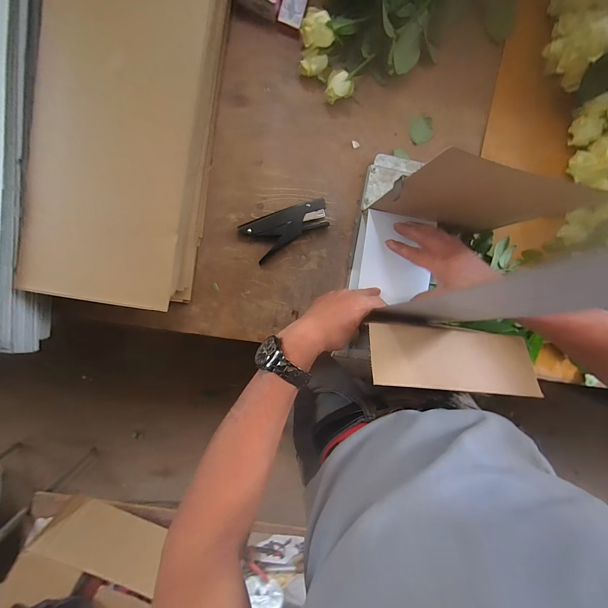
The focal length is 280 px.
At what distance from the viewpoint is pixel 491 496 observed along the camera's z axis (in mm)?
228

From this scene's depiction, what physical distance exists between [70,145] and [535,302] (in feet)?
2.15

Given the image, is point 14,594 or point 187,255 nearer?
point 187,255

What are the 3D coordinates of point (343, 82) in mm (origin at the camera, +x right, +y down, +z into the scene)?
(65, -365, 468)

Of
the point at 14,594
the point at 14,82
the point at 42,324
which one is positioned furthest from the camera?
the point at 14,594

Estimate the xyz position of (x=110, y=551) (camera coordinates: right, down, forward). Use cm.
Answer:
(-56.3, 72.0, 82.9)

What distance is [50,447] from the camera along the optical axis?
1309 mm

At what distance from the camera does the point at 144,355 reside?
1534mm

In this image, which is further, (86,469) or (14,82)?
(86,469)

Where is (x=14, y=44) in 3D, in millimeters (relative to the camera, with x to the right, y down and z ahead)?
(-395, -354, 389)

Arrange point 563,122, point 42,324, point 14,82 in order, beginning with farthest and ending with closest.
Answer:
1. point 563,122
2. point 42,324
3. point 14,82

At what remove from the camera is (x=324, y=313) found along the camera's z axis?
350 millimetres

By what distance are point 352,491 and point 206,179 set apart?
1.627ft

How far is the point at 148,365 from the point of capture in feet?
5.11

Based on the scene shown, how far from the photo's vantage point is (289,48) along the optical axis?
48.1 cm

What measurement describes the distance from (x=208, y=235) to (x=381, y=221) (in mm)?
299

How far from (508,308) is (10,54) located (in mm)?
750

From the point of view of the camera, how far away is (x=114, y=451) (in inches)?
49.29

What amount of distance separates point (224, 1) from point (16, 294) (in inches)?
21.38

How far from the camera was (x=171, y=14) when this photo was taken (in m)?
0.39

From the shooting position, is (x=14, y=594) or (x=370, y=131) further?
(x=14, y=594)

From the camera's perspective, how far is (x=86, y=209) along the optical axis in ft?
1.34

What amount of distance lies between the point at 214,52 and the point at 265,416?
53.4 centimetres
